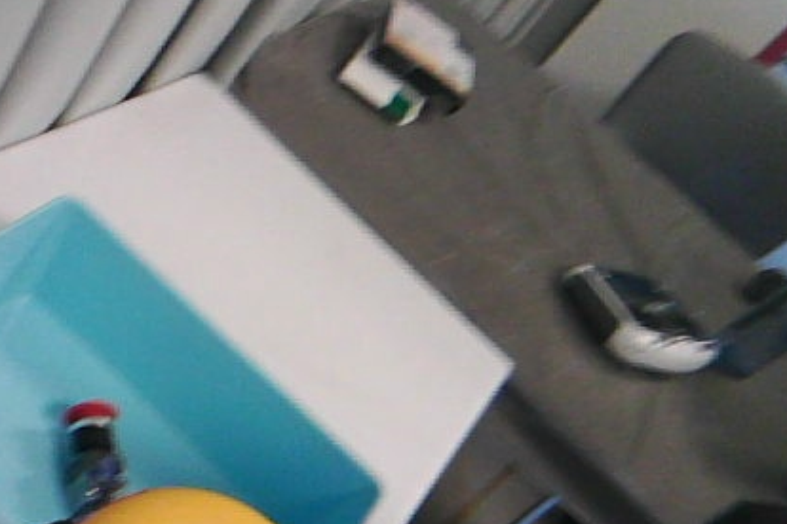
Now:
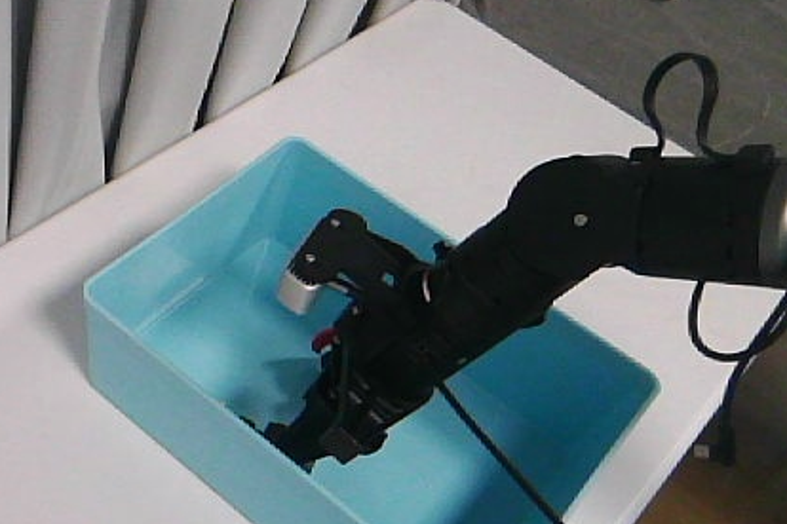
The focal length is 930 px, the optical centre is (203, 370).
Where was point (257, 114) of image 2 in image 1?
[28, 163]
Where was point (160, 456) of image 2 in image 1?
out of view
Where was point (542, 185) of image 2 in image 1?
moved
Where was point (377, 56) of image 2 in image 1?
[148, 127]
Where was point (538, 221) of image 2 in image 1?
moved
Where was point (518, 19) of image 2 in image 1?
[275, 116]
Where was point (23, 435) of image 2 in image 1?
out of view
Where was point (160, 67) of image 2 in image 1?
out of view
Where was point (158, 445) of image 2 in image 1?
out of view
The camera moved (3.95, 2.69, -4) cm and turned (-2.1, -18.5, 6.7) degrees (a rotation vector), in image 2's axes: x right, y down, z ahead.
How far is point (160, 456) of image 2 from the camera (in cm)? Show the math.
Same point in image 1: out of view, so can't triangulate
Depth ≈ 65.5 cm
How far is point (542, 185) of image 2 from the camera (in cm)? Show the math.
Same point in image 1: it moved, so can't triangulate
Depth ≈ 43.9 cm
